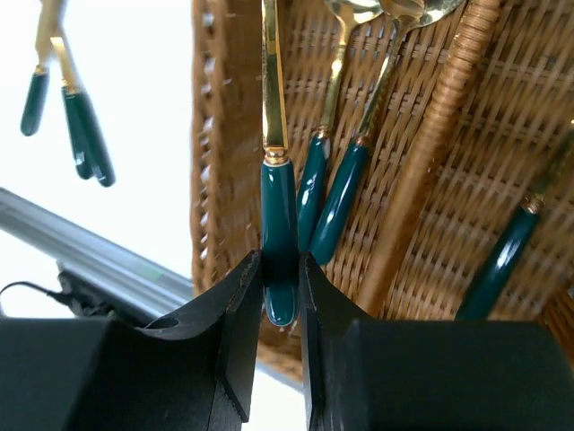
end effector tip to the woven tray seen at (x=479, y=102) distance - 0.111 meters
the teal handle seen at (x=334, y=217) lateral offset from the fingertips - Right by 0.028 meters
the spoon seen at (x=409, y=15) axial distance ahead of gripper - 0.080 meters
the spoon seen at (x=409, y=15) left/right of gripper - Right
